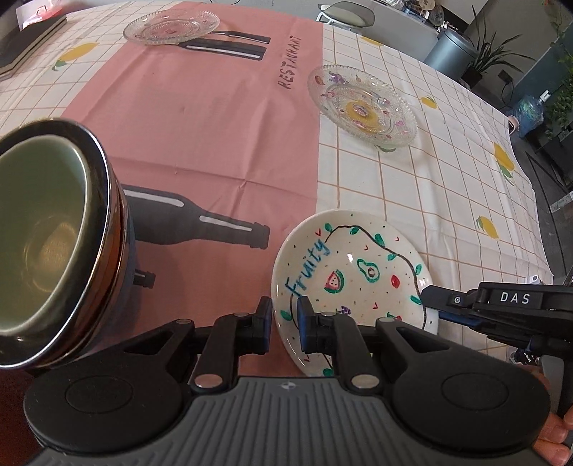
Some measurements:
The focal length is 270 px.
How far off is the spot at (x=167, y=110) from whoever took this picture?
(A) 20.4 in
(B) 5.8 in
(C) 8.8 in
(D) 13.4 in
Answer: (C)
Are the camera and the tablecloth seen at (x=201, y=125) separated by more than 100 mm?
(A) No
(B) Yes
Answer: (B)
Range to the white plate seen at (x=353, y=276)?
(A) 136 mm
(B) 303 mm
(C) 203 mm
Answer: (C)
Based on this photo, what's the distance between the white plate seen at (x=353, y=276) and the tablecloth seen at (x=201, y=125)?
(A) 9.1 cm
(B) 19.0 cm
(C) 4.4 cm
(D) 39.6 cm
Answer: (B)
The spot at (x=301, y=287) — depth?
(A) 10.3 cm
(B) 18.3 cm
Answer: (B)
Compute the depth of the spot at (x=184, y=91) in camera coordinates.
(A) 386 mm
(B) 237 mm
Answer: (B)
